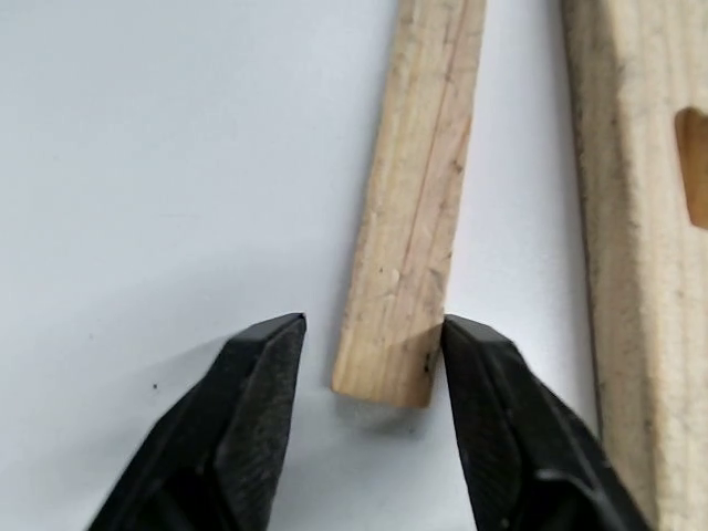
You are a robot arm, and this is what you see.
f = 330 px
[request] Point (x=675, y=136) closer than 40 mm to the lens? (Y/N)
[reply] N
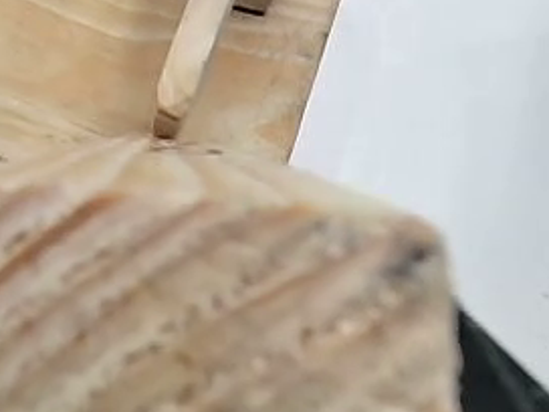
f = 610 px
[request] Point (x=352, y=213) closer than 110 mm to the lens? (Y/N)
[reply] Y
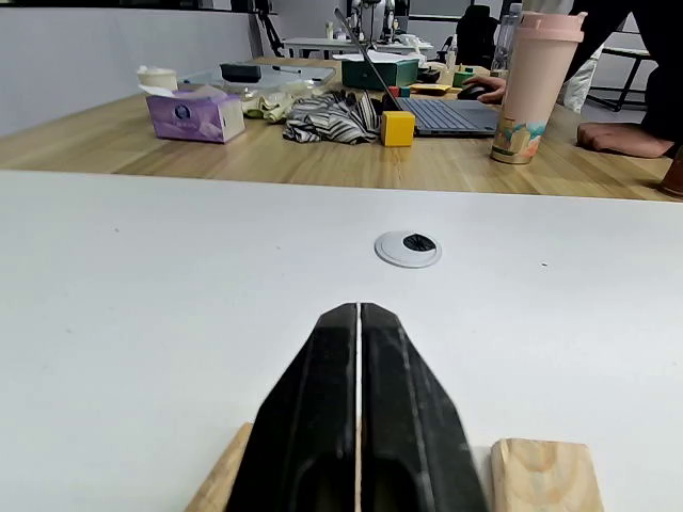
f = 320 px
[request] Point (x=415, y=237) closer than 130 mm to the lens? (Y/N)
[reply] N
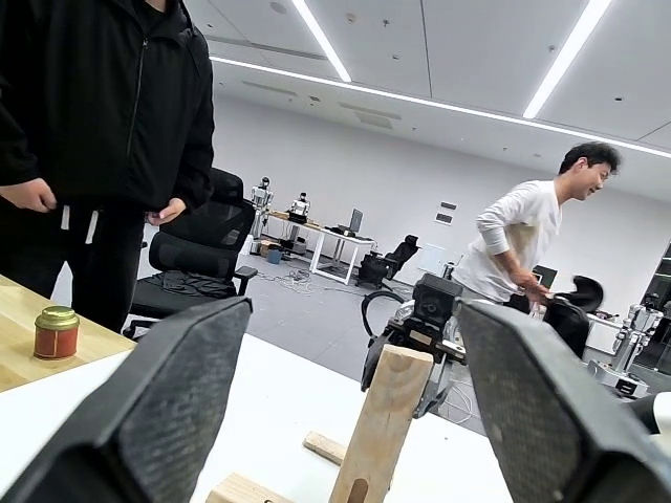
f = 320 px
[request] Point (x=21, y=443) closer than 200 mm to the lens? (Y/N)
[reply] N
